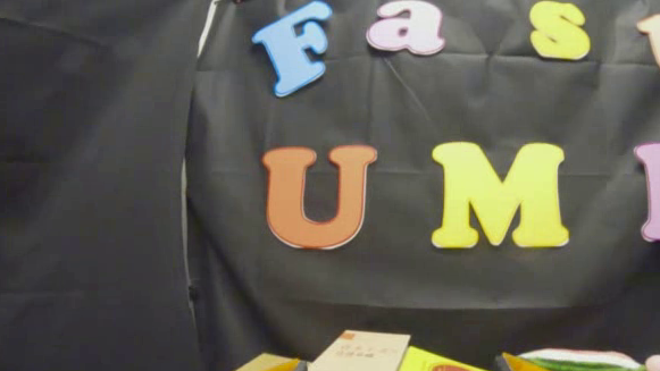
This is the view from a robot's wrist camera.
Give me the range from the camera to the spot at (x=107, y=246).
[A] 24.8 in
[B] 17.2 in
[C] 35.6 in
C
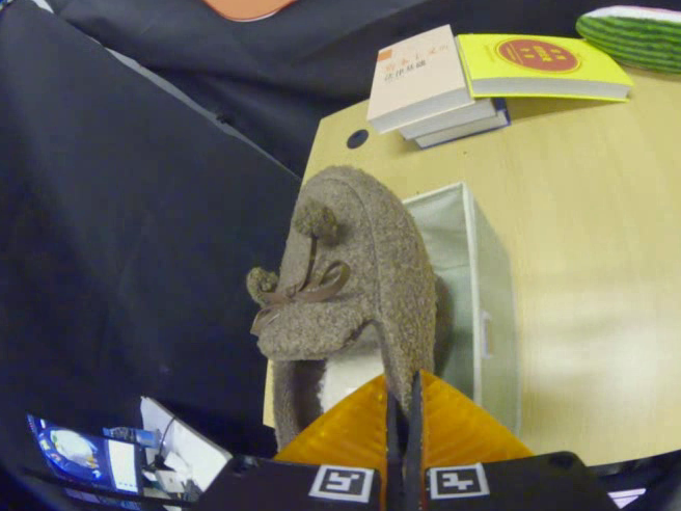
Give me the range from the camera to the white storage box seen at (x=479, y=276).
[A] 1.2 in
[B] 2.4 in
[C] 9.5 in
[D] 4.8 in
C
